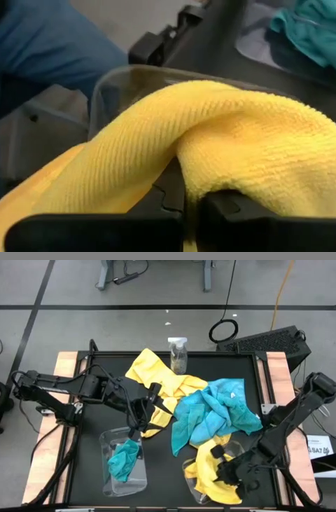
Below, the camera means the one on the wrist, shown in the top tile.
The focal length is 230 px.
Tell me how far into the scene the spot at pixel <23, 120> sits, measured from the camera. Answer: roughly 105.4 cm
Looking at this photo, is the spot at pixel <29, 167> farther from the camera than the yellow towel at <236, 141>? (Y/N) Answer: Y
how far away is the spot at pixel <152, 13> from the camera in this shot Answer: roughly 162.9 cm
